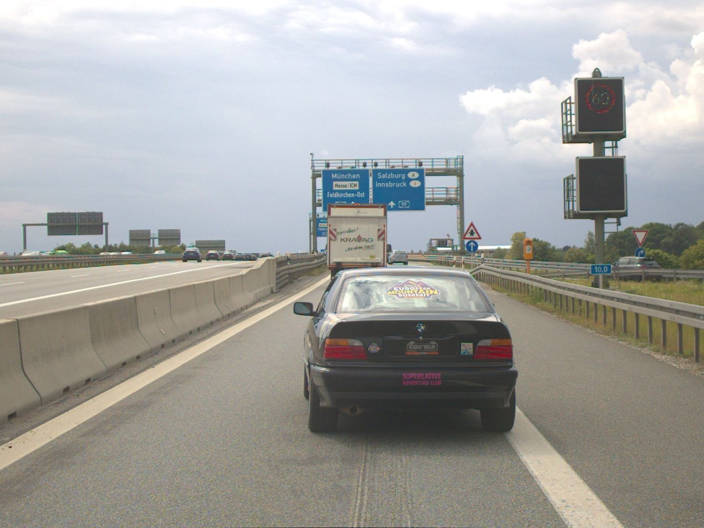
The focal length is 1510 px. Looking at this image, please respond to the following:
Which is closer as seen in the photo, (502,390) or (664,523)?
(664,523)

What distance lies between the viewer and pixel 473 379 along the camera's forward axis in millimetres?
10798

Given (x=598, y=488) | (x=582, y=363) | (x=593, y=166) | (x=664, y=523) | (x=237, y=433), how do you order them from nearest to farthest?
(x=664, y=523) → (x=598, y=488) → (x=237, y=433) → (x=582, y=363) → (x=593, y=166)

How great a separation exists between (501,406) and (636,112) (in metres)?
33.1

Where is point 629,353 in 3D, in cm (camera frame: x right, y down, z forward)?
(409, 131, 2226)

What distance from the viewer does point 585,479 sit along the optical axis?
1004 cm

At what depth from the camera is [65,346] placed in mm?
15569

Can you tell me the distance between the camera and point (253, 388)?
16.4 metres

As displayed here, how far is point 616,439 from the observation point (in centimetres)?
1209

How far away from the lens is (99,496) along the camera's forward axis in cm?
921

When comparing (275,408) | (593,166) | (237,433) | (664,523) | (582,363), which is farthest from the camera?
(593,166)

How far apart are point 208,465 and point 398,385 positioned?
1.49 meters

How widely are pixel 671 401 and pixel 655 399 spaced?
0.19 m

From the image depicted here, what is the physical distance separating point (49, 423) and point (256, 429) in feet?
6.13

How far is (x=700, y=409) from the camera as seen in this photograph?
47.3 ft

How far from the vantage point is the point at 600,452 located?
11.4 m

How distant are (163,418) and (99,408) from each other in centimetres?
105

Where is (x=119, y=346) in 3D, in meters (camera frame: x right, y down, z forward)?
(-2.84, 1.01, 18.43)

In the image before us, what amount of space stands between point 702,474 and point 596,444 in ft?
5.18

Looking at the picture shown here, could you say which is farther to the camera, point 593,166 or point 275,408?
point 593,166

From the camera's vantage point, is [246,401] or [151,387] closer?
[246,401]

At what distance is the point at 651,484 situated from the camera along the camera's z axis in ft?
32.2

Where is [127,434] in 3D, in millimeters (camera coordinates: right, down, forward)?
(-1825, 1375, 12273)
